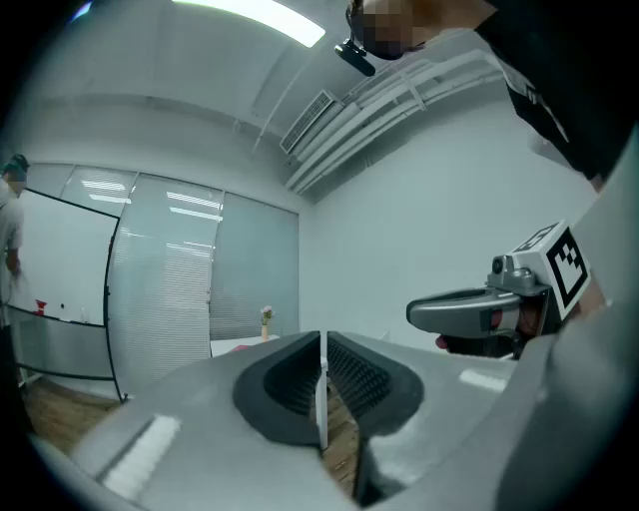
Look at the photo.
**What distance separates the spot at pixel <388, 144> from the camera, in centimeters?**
149.6 centimeters

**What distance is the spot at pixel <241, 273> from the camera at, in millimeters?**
1562 millimeters

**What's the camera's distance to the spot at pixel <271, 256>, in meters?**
1.844 meters

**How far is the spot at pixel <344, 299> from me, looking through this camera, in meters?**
1.651 meters

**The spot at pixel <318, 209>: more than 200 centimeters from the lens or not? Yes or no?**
yes

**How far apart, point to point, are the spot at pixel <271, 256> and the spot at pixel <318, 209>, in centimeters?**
109.2 centimeters

